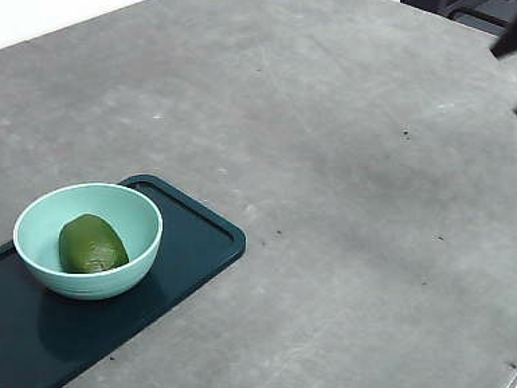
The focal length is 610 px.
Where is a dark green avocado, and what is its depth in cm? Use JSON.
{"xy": [91, 242], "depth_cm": 53.3}
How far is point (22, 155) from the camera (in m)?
0.694
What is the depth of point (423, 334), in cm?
53.3
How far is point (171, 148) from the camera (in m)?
0.719
